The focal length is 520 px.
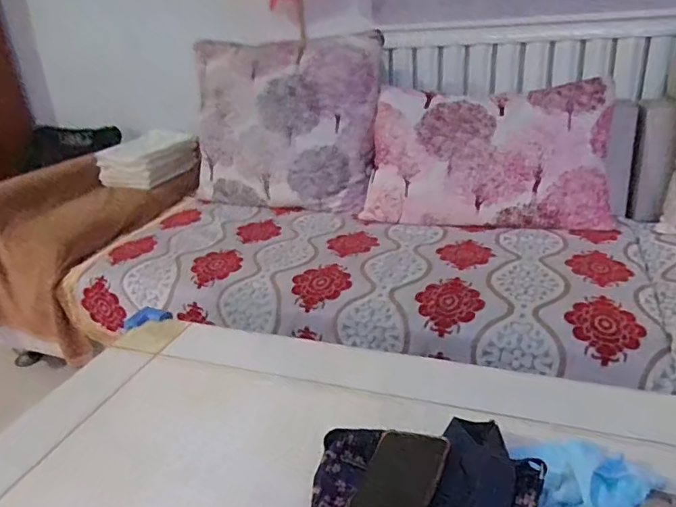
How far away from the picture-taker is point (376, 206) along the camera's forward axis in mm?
1444

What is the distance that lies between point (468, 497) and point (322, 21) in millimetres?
1610

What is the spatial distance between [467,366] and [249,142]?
35.43 inches

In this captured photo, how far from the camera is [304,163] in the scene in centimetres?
148.8

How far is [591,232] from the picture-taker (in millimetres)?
1280

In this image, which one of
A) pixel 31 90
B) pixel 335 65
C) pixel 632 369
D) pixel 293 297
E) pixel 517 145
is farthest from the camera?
pixel 31 90

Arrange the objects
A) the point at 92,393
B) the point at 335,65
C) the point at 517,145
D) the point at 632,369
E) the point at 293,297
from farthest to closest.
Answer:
the point at 335,65
the point at 517,145
the point at 293,297
the point at 632,369
the point at 92,393

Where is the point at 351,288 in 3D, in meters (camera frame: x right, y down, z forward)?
(0.029, 0.077, 1.132)

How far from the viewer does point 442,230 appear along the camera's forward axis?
1.36 m

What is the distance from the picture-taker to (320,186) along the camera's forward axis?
147.6 centimetres

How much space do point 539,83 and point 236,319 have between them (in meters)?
1.17

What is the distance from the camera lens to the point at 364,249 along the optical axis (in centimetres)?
127.5

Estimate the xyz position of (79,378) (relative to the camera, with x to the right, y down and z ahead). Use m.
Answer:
(-0.372, 0.181, 0.752)

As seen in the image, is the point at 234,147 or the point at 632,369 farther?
the point at 234,147

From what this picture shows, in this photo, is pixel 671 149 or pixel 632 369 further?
pixel 671 149

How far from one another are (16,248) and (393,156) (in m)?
0.98

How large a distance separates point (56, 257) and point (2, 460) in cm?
77.5

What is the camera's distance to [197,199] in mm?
1622

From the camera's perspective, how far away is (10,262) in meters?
1.26

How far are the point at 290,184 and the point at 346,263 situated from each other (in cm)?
38.3

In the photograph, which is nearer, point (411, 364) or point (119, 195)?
point (411, 364)

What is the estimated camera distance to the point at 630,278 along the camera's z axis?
110.1cm

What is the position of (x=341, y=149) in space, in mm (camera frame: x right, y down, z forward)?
(11, -296, 1477)
